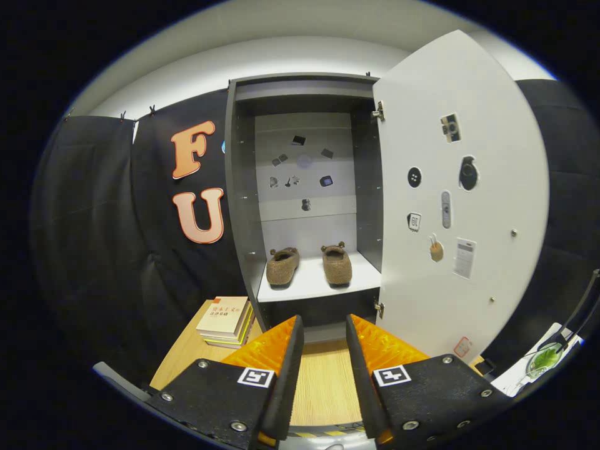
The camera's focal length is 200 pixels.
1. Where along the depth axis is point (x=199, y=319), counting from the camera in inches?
32.0 inches
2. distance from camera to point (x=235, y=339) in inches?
23.8 inches
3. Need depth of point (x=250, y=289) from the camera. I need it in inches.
18.8 inches
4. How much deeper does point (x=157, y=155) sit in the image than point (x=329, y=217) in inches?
7.2 inches
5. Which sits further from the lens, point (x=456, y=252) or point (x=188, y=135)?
Point (x=188, y=135)
